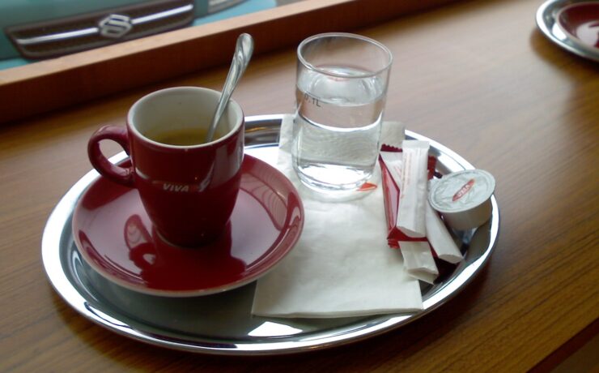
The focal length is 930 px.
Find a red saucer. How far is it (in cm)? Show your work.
Pixel: (189, 267)
Edges: (78, 246), (301, 227)
Apparent size = sqrt((301 - 78)^2 + (246 - 227)^2) = 224 px
Actual size ≈ 13.1 cm
Depth = focal length * actual size / apparent size = 930 * 13.1 / 224 = 54.4 cm
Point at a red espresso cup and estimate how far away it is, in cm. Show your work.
Pixel: (178, 161)
Edges: (150, 93), (212, 239)
Apparent size = sqrt((212 - 150)^2 + (239 - 93)^2) = 159 px
Actual size ≈ 8.9 cm
Depth = focal length * actual size / apparent size = 930 * 8.9 / 159 = 52.1 cm
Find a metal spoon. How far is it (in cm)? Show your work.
Pixel: (232, 79)
Edges: (207, 142), (249, 35)
Apparent size = sqrt((249 - 207)^2 + (142 - 35)^2) = 115 px
Actual size ≈ 6.9 cm
Depth = focal length * actual size / apparent size = 930 * 6.9 / 115 = 55.8 cm
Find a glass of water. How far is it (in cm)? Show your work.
Pixel: (338, 109)
Edges: (330, 189), (346, 33)
Apparent size = sqrt((346 - 330)^2 + (189 - 33)^2) = 157 px
Actual size ≈ 10.3 cm
Depth = focal length * actual size / apparent size = 930 * 10.3 / 157 = 61.0 cm
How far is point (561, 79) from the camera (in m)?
0.781
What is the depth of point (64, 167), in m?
0.620
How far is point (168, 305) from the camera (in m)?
0.519
